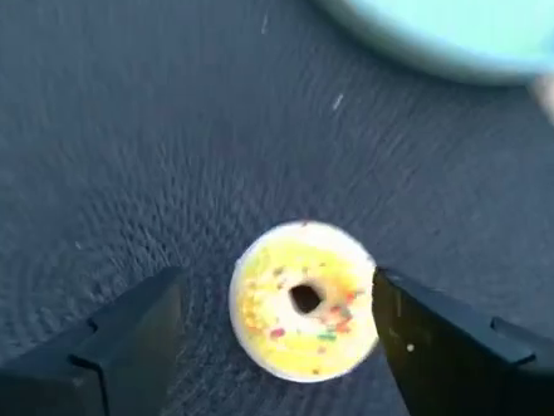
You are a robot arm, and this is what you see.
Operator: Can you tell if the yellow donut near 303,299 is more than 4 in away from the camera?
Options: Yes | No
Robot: Yes
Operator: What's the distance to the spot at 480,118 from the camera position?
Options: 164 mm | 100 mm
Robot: 164 mm
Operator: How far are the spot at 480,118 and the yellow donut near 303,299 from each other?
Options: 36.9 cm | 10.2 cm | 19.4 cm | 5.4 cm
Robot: 10.2 cm
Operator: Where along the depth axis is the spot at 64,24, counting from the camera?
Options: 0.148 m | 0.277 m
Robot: 0.148 m
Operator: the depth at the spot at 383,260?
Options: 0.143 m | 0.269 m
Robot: 0.143 m
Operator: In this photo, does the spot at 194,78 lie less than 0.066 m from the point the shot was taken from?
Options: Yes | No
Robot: No
